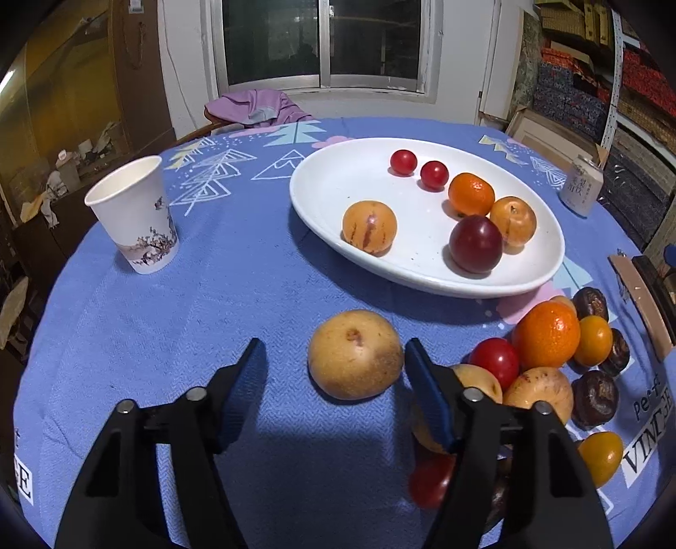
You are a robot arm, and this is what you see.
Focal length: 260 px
<question>Can you tell how far the blue tablecloth at <169, 338> is from the camera?</question>
<answer>141 mm.</answer>
<question>The white plate at <338, 178> vs the surface at <284, 369>: is the first one nearer the camera? Yes or no?</question>
<answer>No.</answer>
<question>Estimate how far from the lens the surface at <537, 356> is.</question>
<answer>101 mm.</answer>
<question>Range to the surface at <410, 460>?</question>
<answer>98 mm.</answer>
<question>Give me the range from the camera to the surface at <428, 381>.</question>
<answer>84 mm.</answer>
